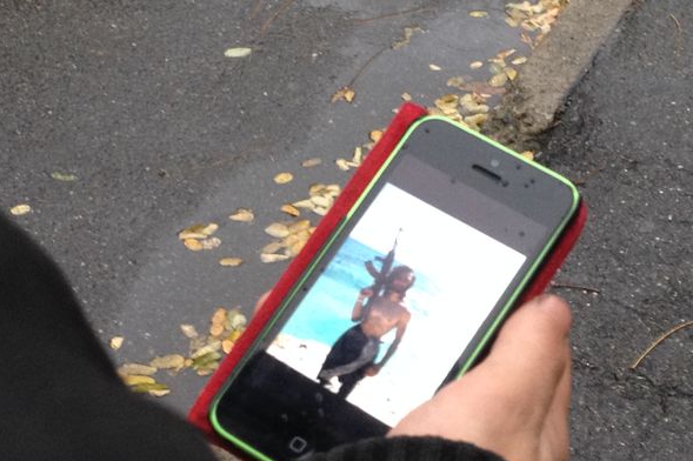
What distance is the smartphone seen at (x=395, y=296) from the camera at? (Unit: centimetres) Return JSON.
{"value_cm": 47.5}

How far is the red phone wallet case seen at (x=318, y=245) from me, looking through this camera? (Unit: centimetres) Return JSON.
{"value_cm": 47.9}

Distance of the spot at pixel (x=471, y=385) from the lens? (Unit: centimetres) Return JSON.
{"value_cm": 41.6}

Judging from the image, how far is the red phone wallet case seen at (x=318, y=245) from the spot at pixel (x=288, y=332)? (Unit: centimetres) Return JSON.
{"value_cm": 2.7}

